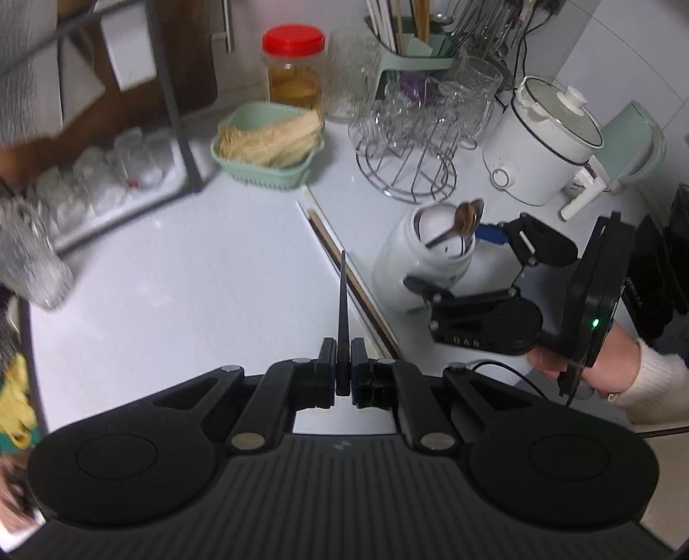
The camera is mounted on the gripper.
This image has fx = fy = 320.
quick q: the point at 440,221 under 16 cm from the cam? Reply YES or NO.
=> NO.
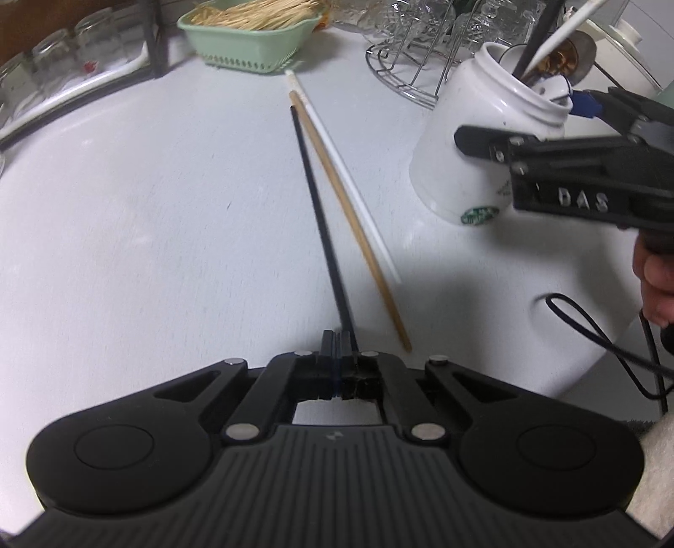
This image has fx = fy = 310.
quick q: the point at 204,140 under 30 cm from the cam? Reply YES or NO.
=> YES.
